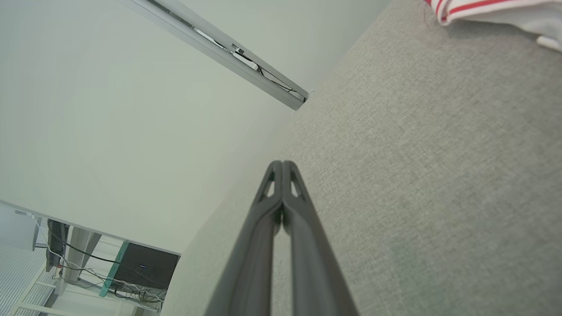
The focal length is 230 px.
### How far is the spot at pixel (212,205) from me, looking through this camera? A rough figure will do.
It's about 95 centimeters away.

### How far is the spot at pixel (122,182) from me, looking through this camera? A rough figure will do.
It's about 84 centimeters away.

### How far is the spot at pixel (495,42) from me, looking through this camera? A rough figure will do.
It's about 15 centimeters away.

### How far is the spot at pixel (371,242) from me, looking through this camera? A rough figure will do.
It's about 16 centimeters away.

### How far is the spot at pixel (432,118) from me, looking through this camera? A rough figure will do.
It's about 16 centimeters away.

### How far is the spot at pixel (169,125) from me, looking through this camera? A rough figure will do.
It's about 72 centimeters away.

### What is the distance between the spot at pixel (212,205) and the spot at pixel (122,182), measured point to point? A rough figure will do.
About 34 centimeters, straight-line.

